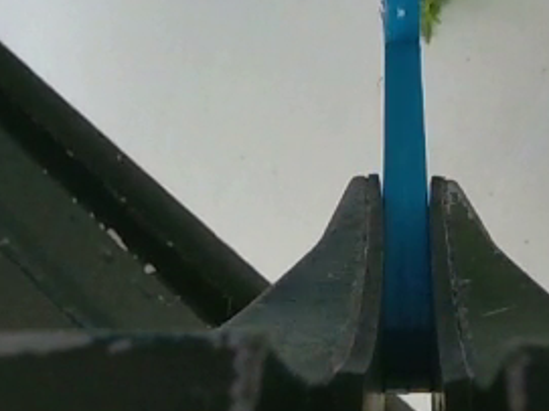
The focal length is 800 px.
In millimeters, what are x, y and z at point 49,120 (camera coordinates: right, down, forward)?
(-124, -49, 469)

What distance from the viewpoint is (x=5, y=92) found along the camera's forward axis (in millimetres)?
485

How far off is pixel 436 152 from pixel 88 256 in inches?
8.38

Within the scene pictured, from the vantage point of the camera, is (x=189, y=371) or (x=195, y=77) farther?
(x=195, y=77)

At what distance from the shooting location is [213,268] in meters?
0.42

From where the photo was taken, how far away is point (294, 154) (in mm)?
372

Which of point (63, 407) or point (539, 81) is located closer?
point (63, 407)

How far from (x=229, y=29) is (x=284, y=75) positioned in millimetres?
36

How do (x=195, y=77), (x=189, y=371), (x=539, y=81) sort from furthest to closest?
(x=195, y=77), (x=539, y=81), (x=189, y=371)

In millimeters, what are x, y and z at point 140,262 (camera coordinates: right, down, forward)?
(-67, 28, 437)

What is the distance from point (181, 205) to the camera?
42.3cm

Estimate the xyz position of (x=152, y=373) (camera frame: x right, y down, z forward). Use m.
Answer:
(-0.005, 0.007, 0.037)

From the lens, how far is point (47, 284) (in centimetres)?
47.7

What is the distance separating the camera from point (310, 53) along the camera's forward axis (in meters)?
0.35

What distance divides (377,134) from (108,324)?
0.20 m

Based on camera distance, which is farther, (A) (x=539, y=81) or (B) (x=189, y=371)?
(A) (x=539, y=81)

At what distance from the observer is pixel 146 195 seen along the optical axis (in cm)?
43.6

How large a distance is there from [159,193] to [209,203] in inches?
1.46

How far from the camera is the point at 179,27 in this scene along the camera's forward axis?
0.39 meters

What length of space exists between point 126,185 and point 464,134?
198mm

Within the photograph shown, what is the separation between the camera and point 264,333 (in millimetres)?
82

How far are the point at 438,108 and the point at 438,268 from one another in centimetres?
23.8

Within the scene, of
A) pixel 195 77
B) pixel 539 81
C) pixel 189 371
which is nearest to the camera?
pixel 189 371
